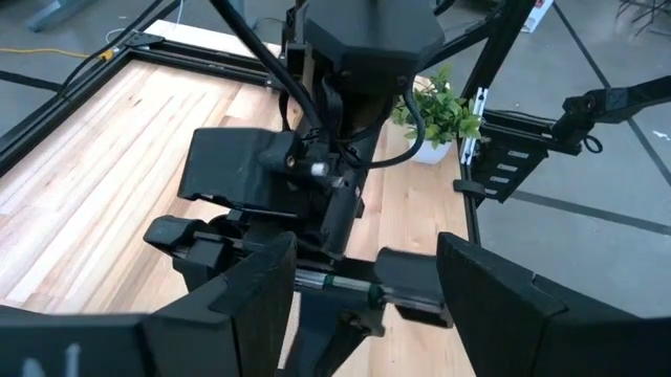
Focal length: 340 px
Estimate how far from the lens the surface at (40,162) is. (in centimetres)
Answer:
Its depth is about 52.8 cm.
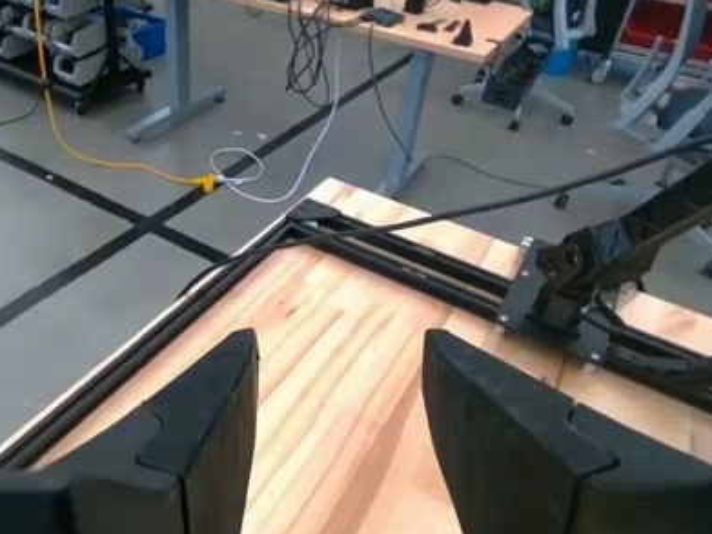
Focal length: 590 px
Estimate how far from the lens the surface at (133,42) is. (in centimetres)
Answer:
Its depth is about 316.1 cm.
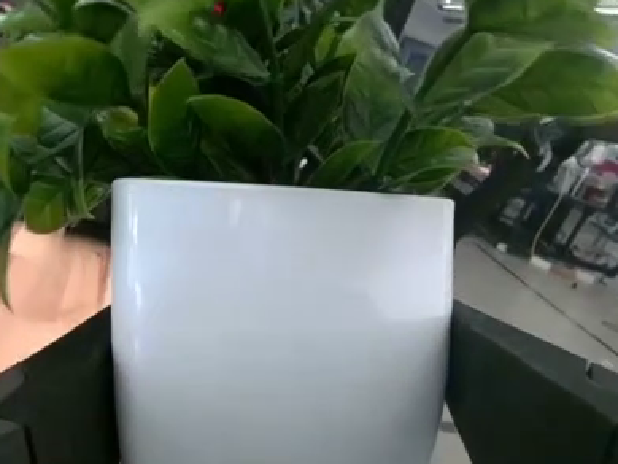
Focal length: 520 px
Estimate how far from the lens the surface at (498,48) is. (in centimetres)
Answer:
Its depth is about 9.4 cm.
